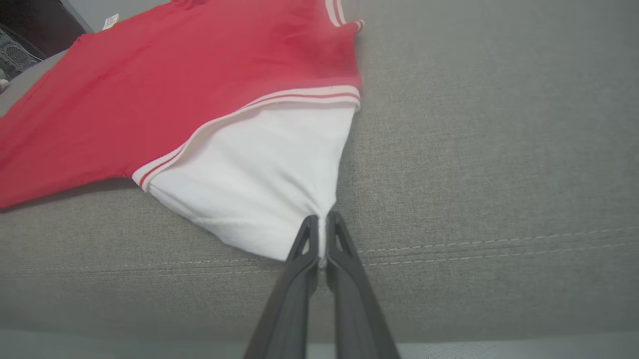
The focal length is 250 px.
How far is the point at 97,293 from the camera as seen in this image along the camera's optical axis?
0.167 meters

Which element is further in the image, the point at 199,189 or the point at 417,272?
the point at 199,189

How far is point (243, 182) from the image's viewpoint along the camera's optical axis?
142 mm

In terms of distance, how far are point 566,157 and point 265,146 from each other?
0.167 metres

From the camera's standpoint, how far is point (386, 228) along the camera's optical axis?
5.25 inches

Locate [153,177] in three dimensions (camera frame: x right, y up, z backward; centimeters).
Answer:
(-10.5, 1.4, -15.6)

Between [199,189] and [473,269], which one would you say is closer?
[473,269]

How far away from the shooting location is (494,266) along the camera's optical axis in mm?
120

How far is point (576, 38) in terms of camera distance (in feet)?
0.515

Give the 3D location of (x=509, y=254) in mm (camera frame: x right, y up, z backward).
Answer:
(94, -27, -119)

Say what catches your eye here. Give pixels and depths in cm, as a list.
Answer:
- white sleeve [264, 174]: 13.7 cm

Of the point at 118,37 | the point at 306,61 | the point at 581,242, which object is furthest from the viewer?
the point at 118,37

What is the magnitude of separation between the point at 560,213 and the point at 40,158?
39.5 centimetres

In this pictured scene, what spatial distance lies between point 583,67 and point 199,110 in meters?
0.262

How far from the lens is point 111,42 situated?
31.1 centimetres

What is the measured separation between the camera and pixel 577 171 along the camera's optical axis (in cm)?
12.4

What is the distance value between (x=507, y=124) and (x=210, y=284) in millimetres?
200

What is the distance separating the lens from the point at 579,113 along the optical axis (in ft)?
0.442
